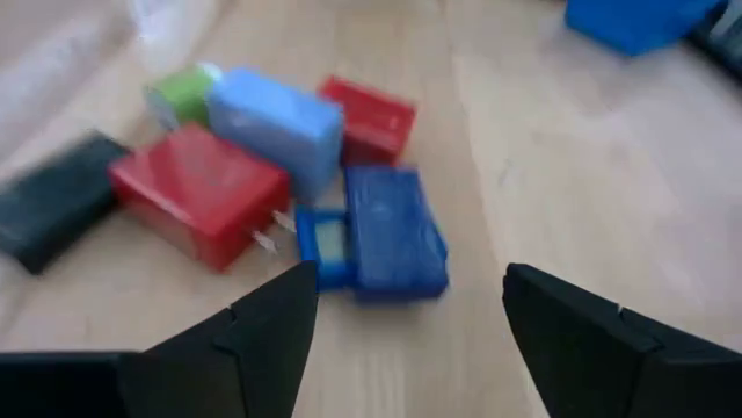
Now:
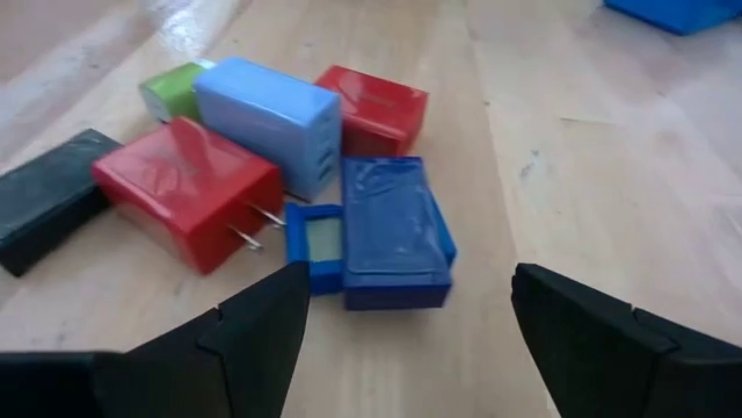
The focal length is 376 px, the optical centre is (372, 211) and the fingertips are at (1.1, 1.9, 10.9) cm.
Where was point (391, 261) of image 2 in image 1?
[398, 264]
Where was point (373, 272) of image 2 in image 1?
[383, 274]
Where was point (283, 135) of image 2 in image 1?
[294, 146]
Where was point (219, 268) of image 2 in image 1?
[232, 267]
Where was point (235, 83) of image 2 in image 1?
[248, 95]
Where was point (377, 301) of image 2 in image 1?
[385, 297]
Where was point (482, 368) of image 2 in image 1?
[473, 358]
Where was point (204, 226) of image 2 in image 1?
[225, 230]
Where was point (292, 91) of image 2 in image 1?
[302, 105]
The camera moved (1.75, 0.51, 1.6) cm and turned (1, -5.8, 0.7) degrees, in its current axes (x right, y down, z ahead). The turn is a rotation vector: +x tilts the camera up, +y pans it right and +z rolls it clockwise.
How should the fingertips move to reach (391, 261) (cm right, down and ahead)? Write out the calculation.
Same point in image 1: (398, 264)
Lens distortion: small
Corrected for the turn = (398, 264) rotated by (-1, 5.8, -0.7) degrees = (437, 271)
Parallax in x = 437 - 391 = 46 px
Pixels from centre = 437 - 372 = 65 px
Depth = (focal length × move right - pixels from centre × move ahead) / parallax = (376 × 1.75 - 65 × 1.6) / 46 = (658 - 104) / 46 = 554 / 46 = 12.0 cm
Right of the camera = (x - centre x) × depth / focal length = (391 - 372) × 12.0 / 376 = 0.6 cm
Down from the camera = (y - centre y) × depth / focal length = (261 - 211) × 12.0 / 376 = 1.6 cm
From the fingertips = (right, down, depth) - fingertips = (0.6, 1.6, 12.0) - (1.1, 1.9, 10.9) = (-0.5, -0.3, 1.1) cm
Between the fingers? maybe
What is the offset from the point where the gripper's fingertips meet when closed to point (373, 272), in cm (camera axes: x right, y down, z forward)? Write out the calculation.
Same point in image 1: (383, 274)
Lens distortion: small
Corrected for the turn = (383, 274) rotated by (-1, 5.8, -0.7) degrees = (422, 281)
Parallax in x = 422 - 373 = 49 px
Pixels from centre = 422 - 372 = 50 px
Depth = (focal length × move right - pixels from centre × move ahead) / parallax = (376 × 1.75 - 50 × 1.6) / 49 = (658 - 80) / 49 = 578 / 49 = 11.8 cm
Right of the camera = (x - centre x) × depth / focal length = (373 - 372) × 11.8 / 376 = 0.0 cm
Down from the camera = (y - centre y) × depth / focal length = (272 - 211) × 11.8 / 376 = 1.9 cm
From the fingertips = (right, down, depth) - fingertips = (0.0, 1.9, 11.8) - (1.1, 1.9, 10.9) = (-1.1, 0.0, 0.9) cm
Between the fingers? maybe
